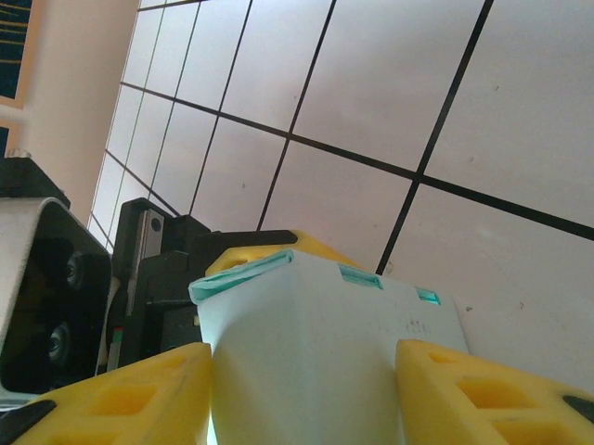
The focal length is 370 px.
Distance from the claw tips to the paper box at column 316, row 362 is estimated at 0.7 cm.
